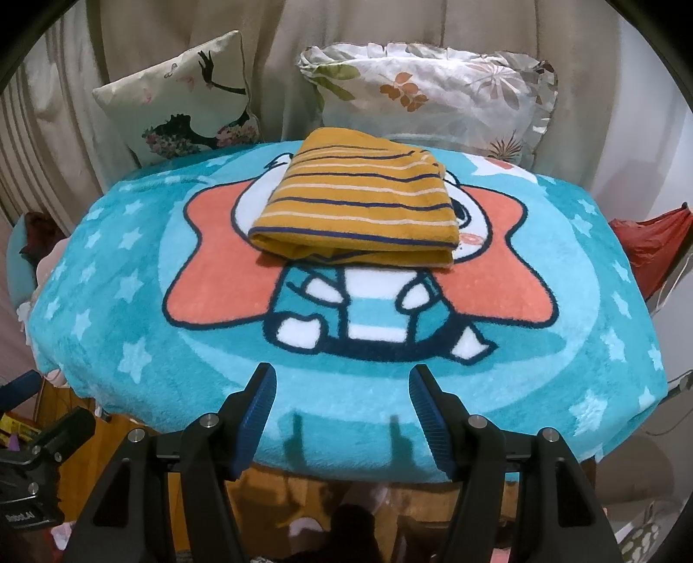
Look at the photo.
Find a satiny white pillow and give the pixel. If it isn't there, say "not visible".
<438, 95>
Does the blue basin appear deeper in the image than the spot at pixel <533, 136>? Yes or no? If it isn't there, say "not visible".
not visible
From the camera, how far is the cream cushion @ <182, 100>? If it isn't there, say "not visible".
About 31.5 cm
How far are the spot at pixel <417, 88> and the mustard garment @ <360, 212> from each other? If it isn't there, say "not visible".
About 30.0 cm
